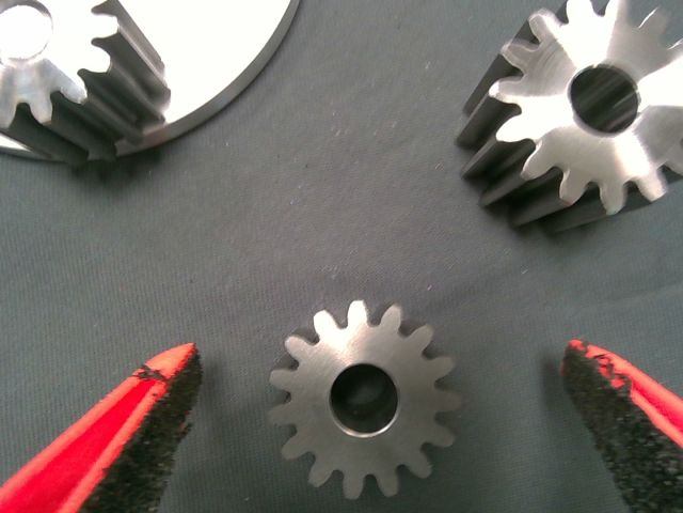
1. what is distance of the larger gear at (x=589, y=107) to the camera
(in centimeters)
9.6
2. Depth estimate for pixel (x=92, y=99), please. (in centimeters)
8.4
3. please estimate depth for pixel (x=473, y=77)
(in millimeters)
119
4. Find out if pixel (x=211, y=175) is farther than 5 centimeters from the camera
Yes
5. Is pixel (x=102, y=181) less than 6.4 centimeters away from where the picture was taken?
No
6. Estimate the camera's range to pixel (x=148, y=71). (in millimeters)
99
